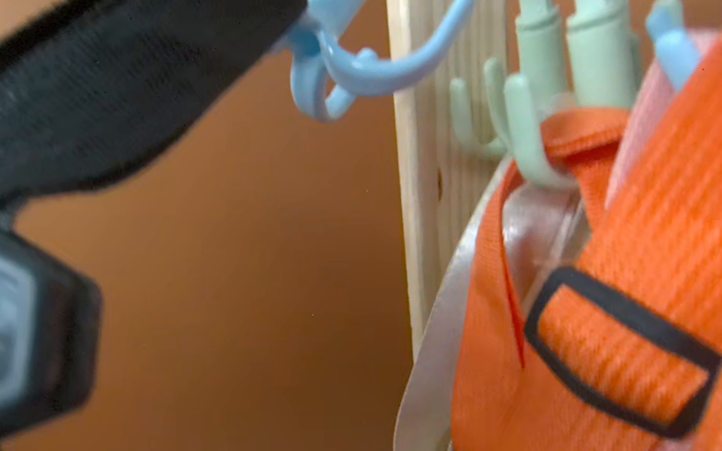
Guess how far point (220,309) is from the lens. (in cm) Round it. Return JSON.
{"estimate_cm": 54}
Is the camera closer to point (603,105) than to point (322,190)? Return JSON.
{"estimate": true}
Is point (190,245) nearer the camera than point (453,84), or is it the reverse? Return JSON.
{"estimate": "point (453,84)"}
